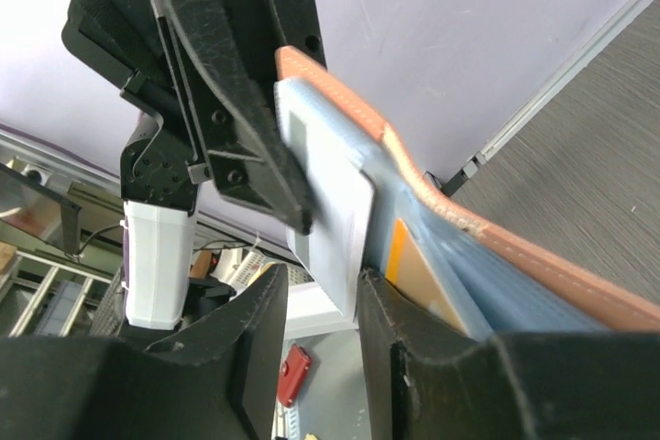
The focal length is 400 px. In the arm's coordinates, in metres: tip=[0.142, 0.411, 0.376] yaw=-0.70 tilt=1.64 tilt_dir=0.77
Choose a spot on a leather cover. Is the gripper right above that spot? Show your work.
Leather cover: pixel (614, 306)
Going straight down, the gripper lands at: (323, 274)
Gap right in the picture ≈ 0.078 m
Gap up in the picture ≈ -0.053 m
Picture right, in the arm's axes = (cos(yaw), sin(yaw)) = (cos(-0.70), sin(-0.70)) = (0.765, -0.644)
Picture up, in the arm's axes = (-sin(yaw), cos(yaw)) = (0.644, 0.765)
Move = gap right * picture right + gap up * picture up = 0.078 * (0.765, -0.644) + (-0.053) * (0.644, 0.765) = (0.026, -0.091) m
Target = tip + move = (0.142, 0.411) + (0.026, -0.091) = (0.168, 0.320) m
Length of the move = sqrt(0.026^2 + (-0.091)^2) = 0.095 m
Lined up (within 0.02 m)? 0.095 >= 0.02, so no
